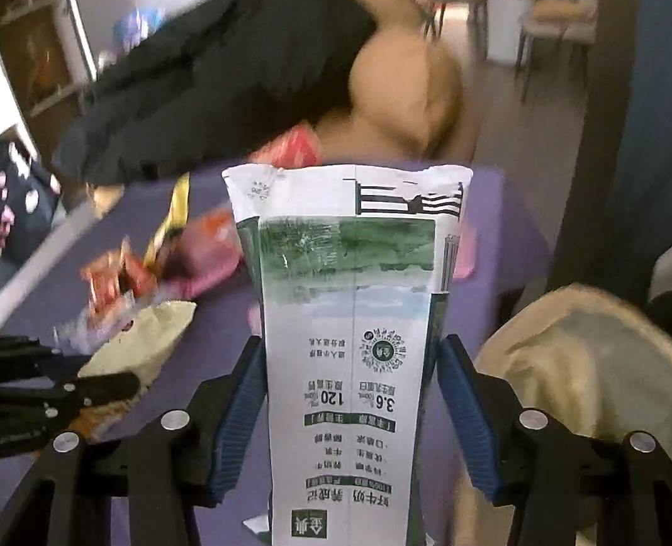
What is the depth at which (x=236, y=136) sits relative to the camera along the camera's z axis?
1.729 ft

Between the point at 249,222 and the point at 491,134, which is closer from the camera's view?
the point at 249,222

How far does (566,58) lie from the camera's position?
2287 millimetres

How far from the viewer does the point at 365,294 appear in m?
0.113

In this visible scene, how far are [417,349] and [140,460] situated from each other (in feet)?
0.269

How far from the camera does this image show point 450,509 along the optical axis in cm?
17.9

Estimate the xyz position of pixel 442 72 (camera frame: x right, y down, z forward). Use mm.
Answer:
(143, -272, 465)

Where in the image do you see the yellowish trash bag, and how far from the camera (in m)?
(604, 391), 0.224 m

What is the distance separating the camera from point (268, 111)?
558mm

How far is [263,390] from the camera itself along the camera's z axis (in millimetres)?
112

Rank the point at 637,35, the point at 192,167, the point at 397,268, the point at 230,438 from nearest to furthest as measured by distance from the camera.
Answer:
the point at 230,438 → the point at 397,268 → the point at 637,35 → the point at 192,167

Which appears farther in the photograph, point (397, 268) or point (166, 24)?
point (166, 24)

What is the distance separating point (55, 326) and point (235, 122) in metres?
0.370

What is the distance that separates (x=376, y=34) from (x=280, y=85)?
240 mm

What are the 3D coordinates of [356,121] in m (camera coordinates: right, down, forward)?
(0.032, -0.249, 0.604)

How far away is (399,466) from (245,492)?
0.137 metres

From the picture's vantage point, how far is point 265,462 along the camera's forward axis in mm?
218

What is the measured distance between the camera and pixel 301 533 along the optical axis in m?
0.112
